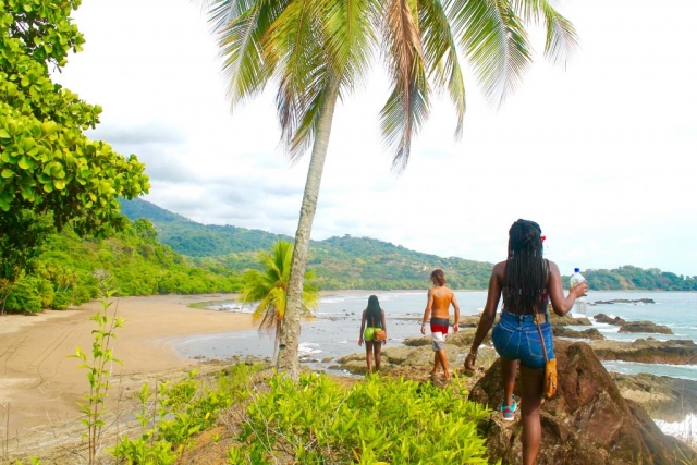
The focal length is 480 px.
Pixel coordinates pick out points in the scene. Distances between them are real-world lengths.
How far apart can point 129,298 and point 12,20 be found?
4110 cm

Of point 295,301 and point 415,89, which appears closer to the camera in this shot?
point 295,301

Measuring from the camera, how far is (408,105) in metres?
7.52

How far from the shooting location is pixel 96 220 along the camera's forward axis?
4566 millimetres

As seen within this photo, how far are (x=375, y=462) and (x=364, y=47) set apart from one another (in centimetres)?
604

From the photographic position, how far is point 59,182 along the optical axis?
12.6 feet

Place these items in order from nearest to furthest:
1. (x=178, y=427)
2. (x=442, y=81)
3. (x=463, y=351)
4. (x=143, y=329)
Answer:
(x=178, y=427) < (x=442, y=81) < (x=463, y=351) < (x=143, y=329)

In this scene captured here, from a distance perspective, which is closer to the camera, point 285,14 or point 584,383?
point 584,383

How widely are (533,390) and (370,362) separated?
6.70 m

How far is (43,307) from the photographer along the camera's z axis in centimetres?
2764

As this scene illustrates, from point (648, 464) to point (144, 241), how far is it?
62.0 meters

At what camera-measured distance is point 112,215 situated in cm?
455

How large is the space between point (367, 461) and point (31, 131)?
353 cm

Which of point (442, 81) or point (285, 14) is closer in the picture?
point (285, 14)

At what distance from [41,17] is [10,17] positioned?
0.50 meters

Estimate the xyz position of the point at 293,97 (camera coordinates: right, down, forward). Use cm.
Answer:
(-98, -242, 865)

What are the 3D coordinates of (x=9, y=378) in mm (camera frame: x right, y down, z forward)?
(-9265, 3986, 13195)

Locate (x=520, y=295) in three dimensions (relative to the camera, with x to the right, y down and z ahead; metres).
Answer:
(1.19, 0.44, 3.35)

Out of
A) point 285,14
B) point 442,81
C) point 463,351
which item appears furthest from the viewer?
point 463,351

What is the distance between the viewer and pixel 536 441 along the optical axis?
3225 mm

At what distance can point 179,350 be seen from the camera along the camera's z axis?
21.9m

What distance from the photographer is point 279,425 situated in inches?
115

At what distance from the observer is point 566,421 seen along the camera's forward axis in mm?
3809
